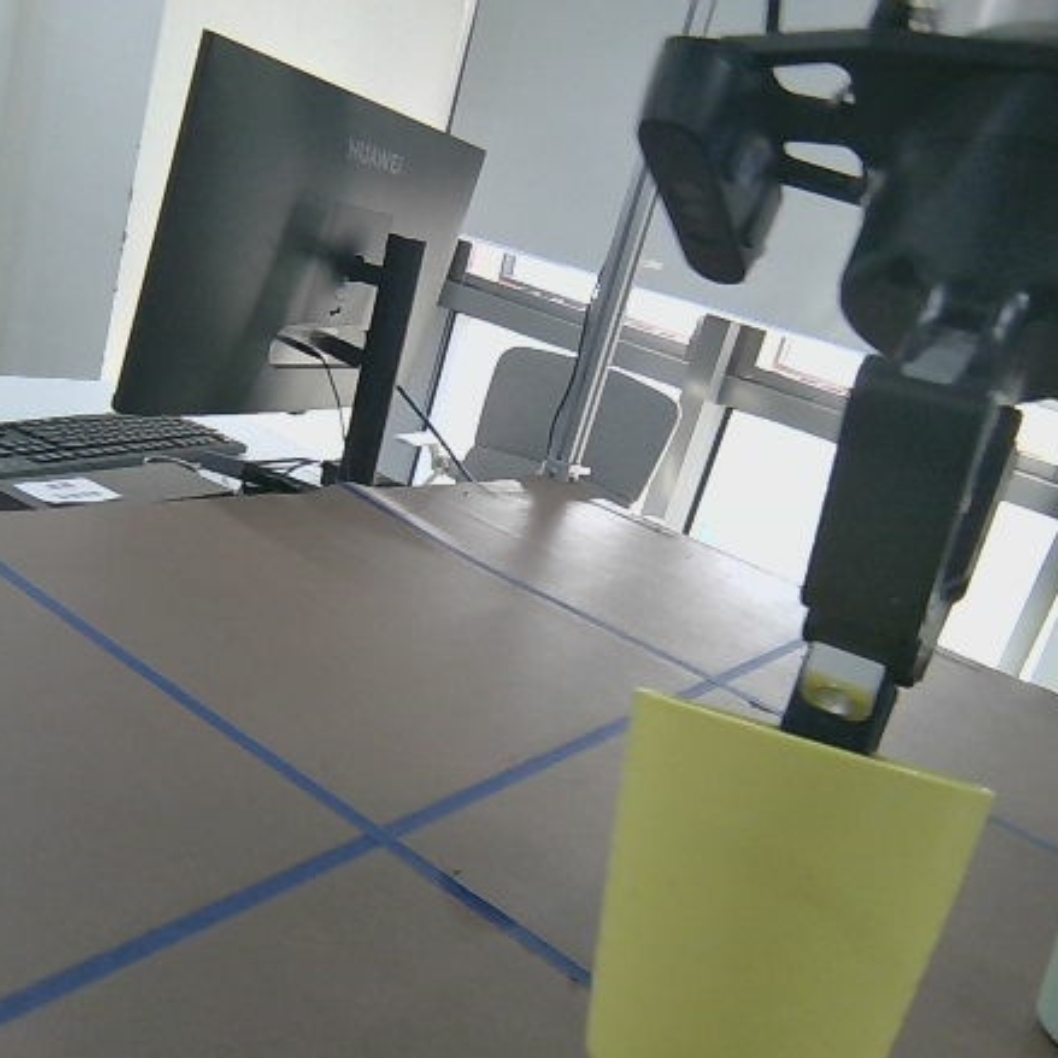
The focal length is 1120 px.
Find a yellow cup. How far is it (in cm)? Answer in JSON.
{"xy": [784, 873], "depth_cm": 23.1}
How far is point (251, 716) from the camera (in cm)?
60.2
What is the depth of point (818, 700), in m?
0.267
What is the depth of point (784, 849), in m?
0.230
